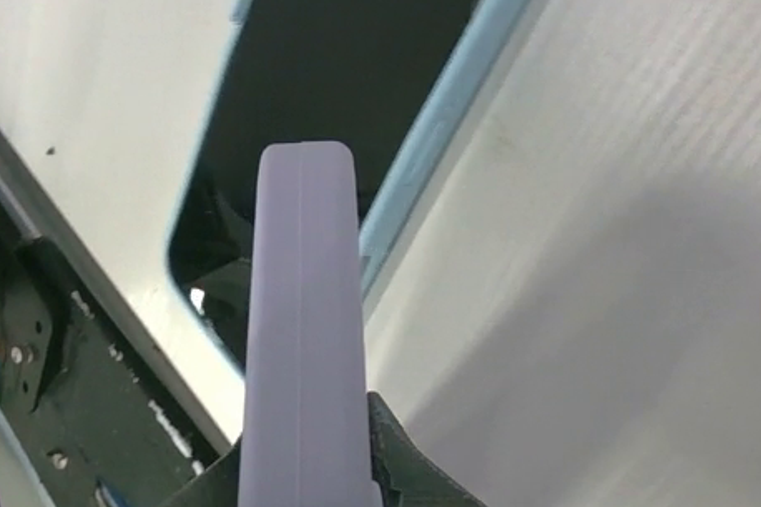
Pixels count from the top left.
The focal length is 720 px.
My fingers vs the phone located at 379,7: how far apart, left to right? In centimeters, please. Should be 1.2 centimeters to the right.
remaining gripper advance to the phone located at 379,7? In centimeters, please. Roughly 7.9 centimeters ahead of the tips.
